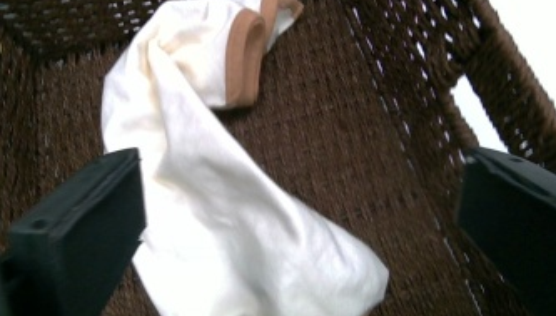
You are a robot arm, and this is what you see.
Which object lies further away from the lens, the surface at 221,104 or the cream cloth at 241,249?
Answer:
the surface at 221,104
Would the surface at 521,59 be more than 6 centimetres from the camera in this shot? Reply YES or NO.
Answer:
YES
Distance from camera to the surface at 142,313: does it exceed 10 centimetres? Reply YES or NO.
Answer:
YES
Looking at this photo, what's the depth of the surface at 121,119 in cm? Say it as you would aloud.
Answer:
twenty-two centimetres
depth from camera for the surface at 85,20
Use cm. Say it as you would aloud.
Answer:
twenty-five centimetres
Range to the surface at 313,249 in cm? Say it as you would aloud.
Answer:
seventeen centimetres
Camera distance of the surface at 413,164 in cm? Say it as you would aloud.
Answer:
twenty-five centimetres
